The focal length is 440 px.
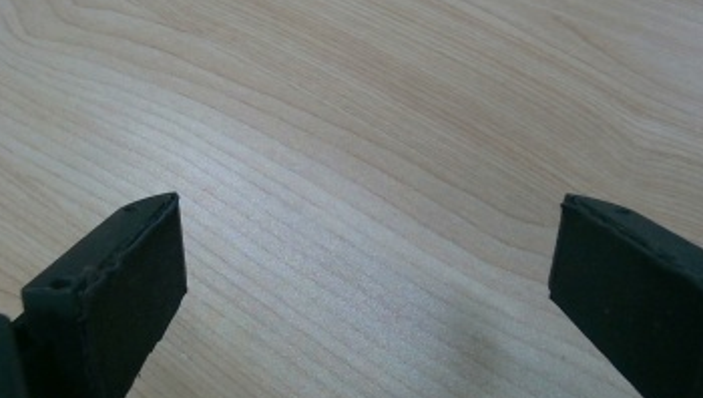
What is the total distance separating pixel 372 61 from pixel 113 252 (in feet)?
0.446

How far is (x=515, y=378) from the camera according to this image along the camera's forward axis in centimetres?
12.7

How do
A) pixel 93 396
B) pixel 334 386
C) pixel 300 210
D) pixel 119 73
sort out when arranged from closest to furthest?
pixel 93 396
pixel 334 386
pixel 300 210
pixel 119 73

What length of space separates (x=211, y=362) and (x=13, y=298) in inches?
2.71

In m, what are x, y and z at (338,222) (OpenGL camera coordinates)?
(-0.005, -0.008, -0.147)

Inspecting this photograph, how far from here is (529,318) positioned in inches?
5.30

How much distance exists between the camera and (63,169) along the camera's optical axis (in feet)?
0.505

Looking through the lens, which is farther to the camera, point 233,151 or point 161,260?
point 233,151

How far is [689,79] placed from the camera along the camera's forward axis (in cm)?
17.6

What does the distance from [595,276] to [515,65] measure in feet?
0.390

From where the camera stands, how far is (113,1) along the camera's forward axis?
0.193 metres

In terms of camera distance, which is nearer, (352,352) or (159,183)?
(352,352)

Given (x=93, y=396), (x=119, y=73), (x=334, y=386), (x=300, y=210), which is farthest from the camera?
(x=119, y=73)

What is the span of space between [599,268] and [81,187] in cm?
15.9

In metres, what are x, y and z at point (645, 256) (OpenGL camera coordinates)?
(0.046, -0.009, -0.071)

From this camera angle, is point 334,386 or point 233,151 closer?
point 334,386

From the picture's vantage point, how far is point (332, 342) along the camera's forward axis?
131 millimetres

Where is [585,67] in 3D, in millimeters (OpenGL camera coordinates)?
(94, 53, -178)

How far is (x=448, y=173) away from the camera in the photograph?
0.510 feet

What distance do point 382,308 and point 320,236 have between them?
0.100 ft

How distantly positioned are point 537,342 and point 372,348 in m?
0.048

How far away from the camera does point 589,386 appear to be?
0.127 meters

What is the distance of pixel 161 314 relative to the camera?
84mm
